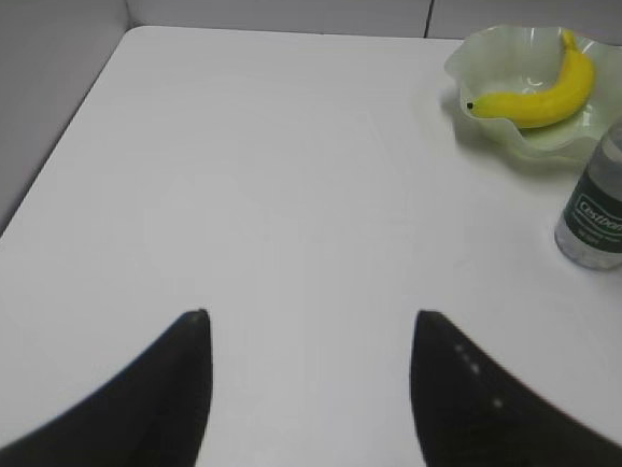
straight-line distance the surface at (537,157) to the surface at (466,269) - 15.6 cm
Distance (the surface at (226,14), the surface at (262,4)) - 4.9 cm
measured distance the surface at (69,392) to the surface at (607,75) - 60.4 cm
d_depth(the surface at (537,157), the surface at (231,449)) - 17.4 cm
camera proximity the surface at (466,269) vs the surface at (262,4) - the surface at (466,269)
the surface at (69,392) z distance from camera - 36.5 cm
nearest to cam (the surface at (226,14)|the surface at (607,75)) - the surface at (607,75)
